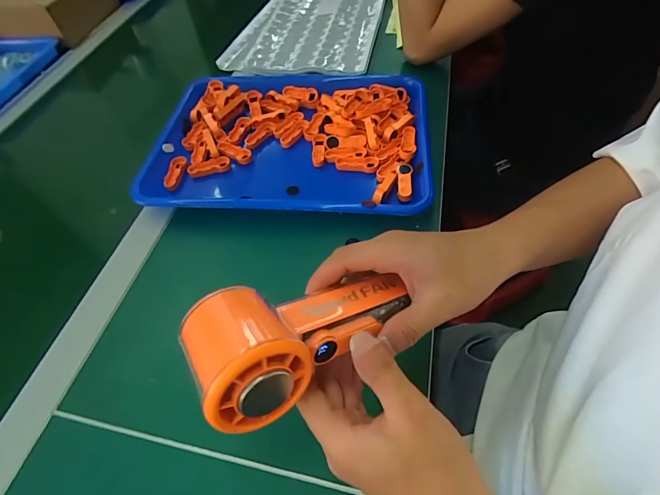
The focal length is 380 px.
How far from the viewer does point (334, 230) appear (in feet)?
1.285

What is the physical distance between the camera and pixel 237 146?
1.538ft

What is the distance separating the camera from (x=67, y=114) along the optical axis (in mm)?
803

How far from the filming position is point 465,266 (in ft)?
0.786

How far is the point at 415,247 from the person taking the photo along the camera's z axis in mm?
243

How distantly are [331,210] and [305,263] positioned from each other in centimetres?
6.4

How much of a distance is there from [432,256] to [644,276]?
116 mm

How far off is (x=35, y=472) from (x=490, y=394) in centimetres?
37.9

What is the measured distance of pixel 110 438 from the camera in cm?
29.4

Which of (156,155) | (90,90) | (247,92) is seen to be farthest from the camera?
(90,90)

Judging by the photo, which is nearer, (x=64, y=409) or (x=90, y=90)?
(x=64, y=409)

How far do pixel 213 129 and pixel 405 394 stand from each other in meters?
0.405

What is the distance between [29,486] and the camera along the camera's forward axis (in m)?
0.278

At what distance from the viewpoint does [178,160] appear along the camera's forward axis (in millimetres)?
462

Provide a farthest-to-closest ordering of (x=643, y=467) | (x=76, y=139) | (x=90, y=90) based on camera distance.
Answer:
(x=76, y=139)
(x=90, y=90)
(x=643, y=467)

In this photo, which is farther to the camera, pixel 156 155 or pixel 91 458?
pixel 156 155

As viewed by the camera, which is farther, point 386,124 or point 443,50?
point 443,50

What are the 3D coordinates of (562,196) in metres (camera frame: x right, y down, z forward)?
(0.182, -0.040, 0.294)

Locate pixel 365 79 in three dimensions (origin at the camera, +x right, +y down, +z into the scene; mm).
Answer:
(50, -232, 520)

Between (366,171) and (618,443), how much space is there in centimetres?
32.9

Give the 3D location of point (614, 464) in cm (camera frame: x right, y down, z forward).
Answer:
(15.9, 12.1, 21.0)

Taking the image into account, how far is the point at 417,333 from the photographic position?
0.761 ft

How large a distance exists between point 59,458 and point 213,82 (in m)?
0.449
